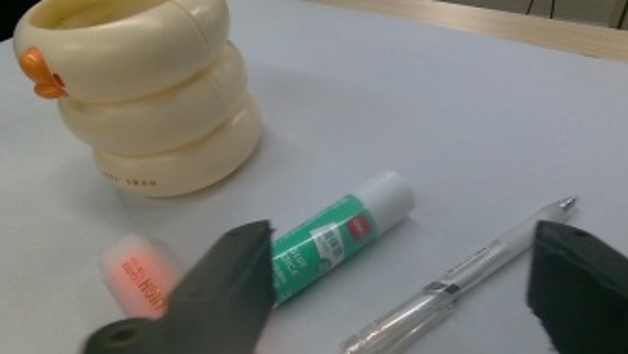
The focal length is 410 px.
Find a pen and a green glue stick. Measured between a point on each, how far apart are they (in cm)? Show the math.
Pen: pixel (377, 343), depth ≈ 16.9 cm
Green glue stick: pixel (358, 218), depth ≈ 18.8 cm
Difference across the image ≈ 5.2 cm
Depth difference = 18.8 - 16.9 = 1.9 cm
Total distance = √(difference across the image² + depth difference²) = √(5.2² + 1.9²) = 5.5 cm
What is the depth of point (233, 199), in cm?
23.9
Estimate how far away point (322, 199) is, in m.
0.231
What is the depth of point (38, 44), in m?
0.177
